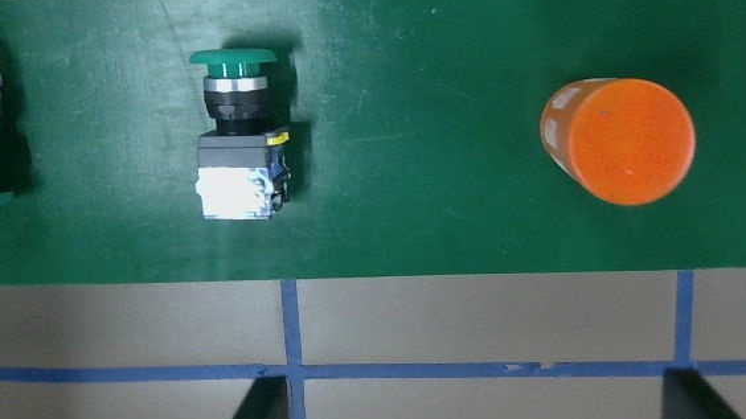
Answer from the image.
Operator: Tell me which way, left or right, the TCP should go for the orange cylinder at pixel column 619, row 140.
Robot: right
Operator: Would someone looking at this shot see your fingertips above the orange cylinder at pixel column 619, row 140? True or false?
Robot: false
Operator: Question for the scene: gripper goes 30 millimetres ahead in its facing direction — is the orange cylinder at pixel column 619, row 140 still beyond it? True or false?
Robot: true
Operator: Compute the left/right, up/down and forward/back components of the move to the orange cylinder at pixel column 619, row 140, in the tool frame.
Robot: 56 millimetres to the right, then 59 millimetres up, then 64 millimetres forward
